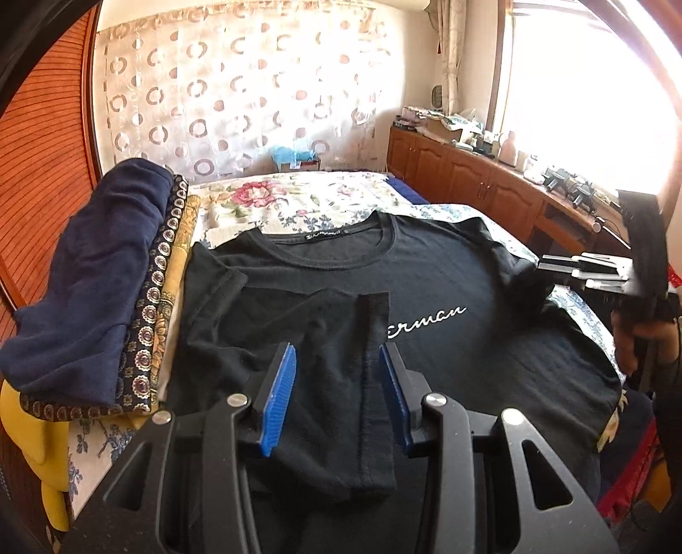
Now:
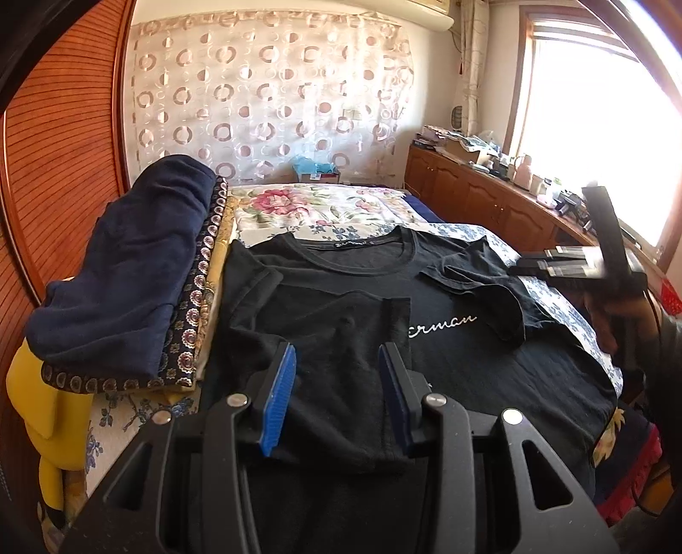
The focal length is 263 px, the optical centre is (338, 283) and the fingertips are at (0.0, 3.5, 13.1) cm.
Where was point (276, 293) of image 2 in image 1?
[240, 298]
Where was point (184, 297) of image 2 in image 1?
[136, 314]
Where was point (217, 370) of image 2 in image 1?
[178, 391]
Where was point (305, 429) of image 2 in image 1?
[275, 455]
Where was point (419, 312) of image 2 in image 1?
[400, 307]
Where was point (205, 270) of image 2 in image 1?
[159, 281]
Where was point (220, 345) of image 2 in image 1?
[180, 363]
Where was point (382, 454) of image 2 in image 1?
[357, 481]
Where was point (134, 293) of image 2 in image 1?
[89, 314]
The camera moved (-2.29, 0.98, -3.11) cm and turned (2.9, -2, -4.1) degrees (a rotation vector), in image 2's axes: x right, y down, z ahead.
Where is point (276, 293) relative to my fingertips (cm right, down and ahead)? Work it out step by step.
Match in image 1: (240, 298)
Lens distortion: too large to triangulate
Estimated depth: about 28.8 cm
Right of the camera = (x - centre x) * depth / focal length = (276 - 338) * 28.8 / 263 = -6.8 cm
Down from the camera = (y - centre y) * depth / focal length = (293 - 283) * 28.8 / 263 = 1.1 cm
From the fingertips = (right, down, depth) - fingertips = (-6.8, 1.1, 28.8) - (0.0, 3.5, 13.1) = (-6.8, -2.4, 15.7) cm
If I closed now, would that point be between the fingertips? no
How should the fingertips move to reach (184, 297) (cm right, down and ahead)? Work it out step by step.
Match in image 1: (136, 314)
Lens distortion: too large to triangulate
Estimated depth: about 19.6 cm
Right of the camera: about -13.1 cm
Down from the camera: about 1.2 cm
From the fingertips = (right, down, depth) - fingertips = (-13.1, 1.2, 19.6) - (0.0, 3.5, 13.1) = (-13.1, -2.3, 6.5) cm
If I closed now, would that point be between the fingertips? no
